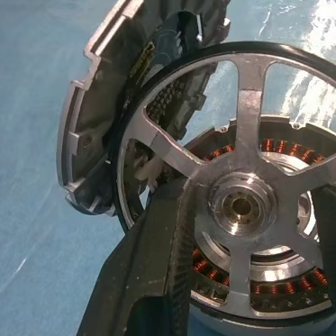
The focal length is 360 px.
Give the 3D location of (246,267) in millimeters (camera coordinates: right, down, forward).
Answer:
(22, 27, 96)

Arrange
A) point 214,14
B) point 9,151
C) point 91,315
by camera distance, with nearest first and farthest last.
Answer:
point 91,315 < point 214,14 < point 9,151

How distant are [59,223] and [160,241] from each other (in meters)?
0.135

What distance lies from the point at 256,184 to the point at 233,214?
0.011 metres

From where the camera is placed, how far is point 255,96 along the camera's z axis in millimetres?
84

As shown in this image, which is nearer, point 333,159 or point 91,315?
point 91,315

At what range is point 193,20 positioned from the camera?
0.395 feet

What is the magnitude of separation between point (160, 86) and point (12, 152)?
171mm

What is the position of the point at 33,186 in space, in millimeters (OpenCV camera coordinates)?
(-76, 10, 211)

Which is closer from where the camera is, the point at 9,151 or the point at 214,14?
the point at 214,14

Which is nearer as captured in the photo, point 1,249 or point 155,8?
point 155,8

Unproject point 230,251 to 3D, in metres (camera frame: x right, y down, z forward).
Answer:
(0.017, 0.023, 0.095)

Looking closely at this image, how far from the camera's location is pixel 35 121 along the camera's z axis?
0.818ft

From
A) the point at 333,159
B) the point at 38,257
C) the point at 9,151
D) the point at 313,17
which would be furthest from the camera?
the point at 313,17

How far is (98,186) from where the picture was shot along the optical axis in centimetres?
10.0

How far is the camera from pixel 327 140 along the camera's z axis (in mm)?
96

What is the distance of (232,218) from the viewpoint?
0.093m

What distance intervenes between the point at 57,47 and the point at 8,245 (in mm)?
190

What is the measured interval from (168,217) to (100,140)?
0.104 feet

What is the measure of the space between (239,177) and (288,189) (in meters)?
0.013

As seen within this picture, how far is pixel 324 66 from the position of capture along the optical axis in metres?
0.078

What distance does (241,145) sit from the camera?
8.7cm

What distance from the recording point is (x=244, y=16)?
30.1cm
